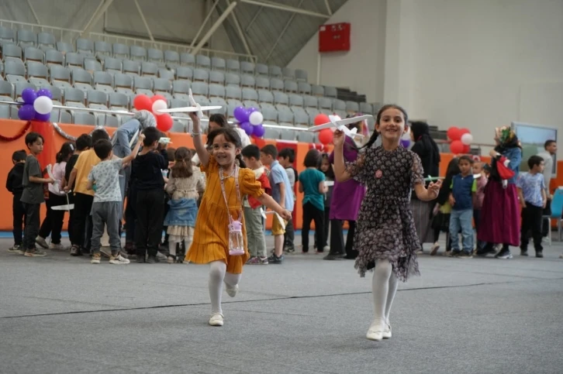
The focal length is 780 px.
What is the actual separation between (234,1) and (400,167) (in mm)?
17910

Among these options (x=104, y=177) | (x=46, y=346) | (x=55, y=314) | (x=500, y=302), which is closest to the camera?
(x=46, y=346)

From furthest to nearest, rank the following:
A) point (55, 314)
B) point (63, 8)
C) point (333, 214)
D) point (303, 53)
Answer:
point (303, 53)
point (63, 8)
point (333, 214)
point (55, 314)

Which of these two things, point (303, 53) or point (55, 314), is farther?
point (303, 53)

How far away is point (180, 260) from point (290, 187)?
74.4 inches

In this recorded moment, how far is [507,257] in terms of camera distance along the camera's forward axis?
430 inches

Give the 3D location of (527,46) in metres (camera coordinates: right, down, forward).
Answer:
(6.34, -3.61, 20.03)

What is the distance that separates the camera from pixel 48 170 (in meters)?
8.72

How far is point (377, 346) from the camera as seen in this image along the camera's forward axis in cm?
416

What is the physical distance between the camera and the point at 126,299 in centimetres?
554

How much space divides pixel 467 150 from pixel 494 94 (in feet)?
12.5

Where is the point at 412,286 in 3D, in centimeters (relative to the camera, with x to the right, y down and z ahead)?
(120, 91, 711)

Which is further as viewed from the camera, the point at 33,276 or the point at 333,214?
the point at 333,214

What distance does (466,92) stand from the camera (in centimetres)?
2116

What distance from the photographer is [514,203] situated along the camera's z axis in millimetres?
10914

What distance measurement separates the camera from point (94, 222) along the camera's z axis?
26.5 ft

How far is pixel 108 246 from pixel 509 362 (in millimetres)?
5984

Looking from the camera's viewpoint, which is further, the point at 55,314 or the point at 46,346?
the point at 55,314

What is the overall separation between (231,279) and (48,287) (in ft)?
6.08

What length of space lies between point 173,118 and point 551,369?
403 inches

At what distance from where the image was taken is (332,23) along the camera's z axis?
75.8 ft

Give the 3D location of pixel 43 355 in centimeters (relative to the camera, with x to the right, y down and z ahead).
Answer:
(-107, 76, 351)

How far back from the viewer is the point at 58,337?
3969 millimetres
